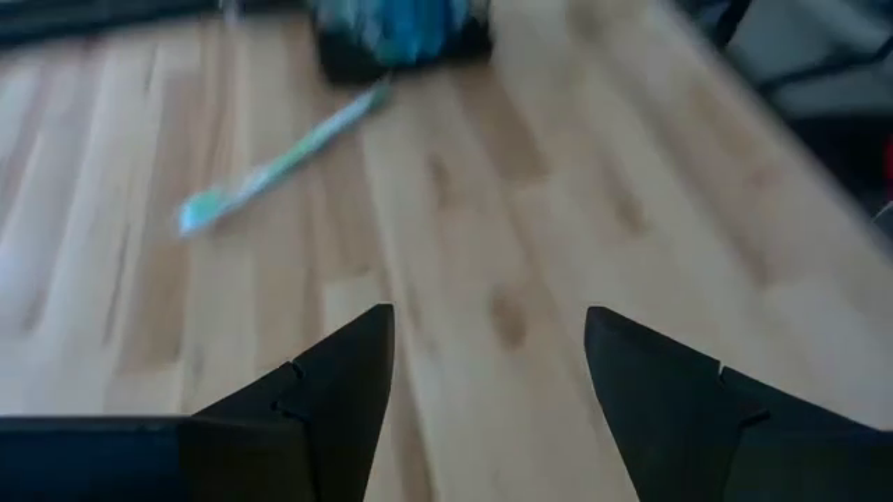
How far sideways must you move the gripper to be aligned with the green-bristled toothbrush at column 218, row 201 (centimeters)? Reply in plain English.
=> Roughly 18.0 cm to the left for the green-bristled toothbrush.
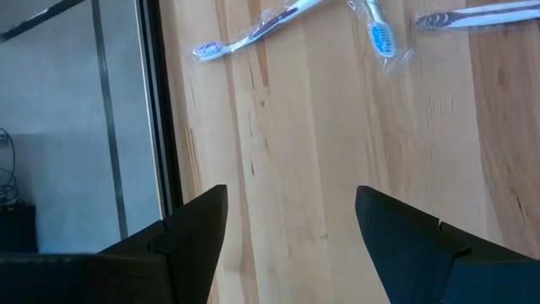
How far sideways must you move the gripper to be aligned with the toothbrush at column 213, row 50 (centimeters)? Reply in plain English.
=> Roughly 7.7 cm to the left for the toothbrush at column 213, row 50.
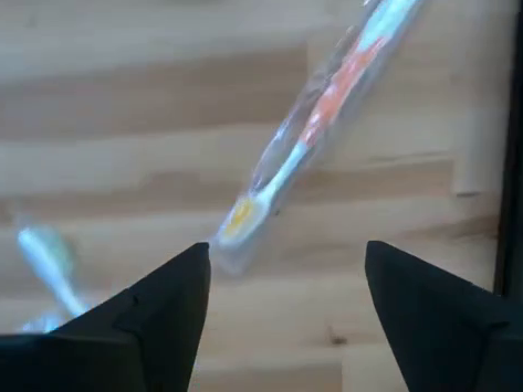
How far sideways must you move the gripper to be aligned with the toothbrush at column 394, row 10 (centimeters)? Reply in plain English.
=> Roughly 4.9 cm to the right for the toothbrush at column 394, row 10.
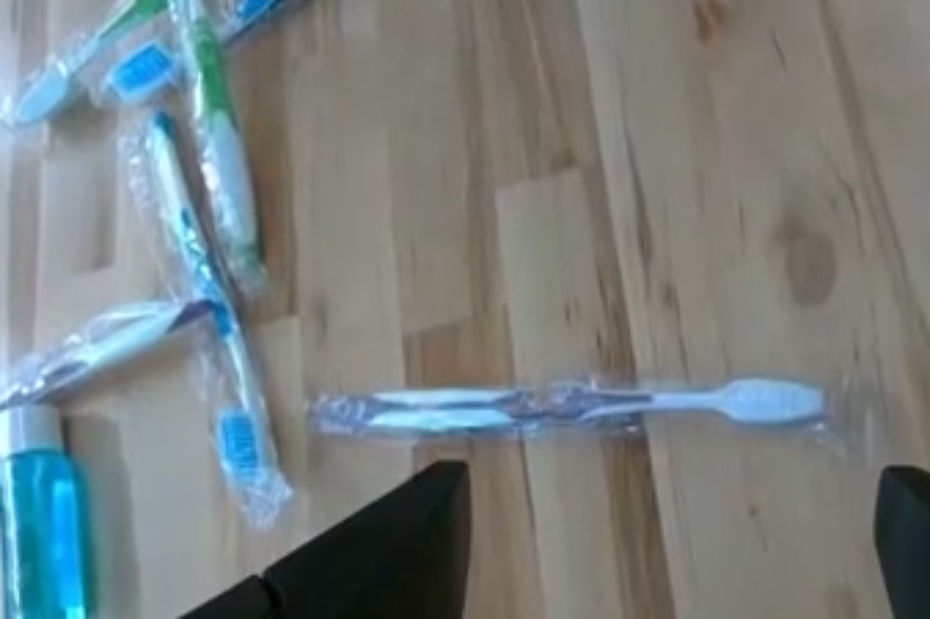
How far sideways must you move the gripper to be aligned with the toothbrush at column 53, row 92 (centimeters)? Reply in plain English.
=> Roughly 26.2 cm to the left for the toothbrush at column 53, row 92.
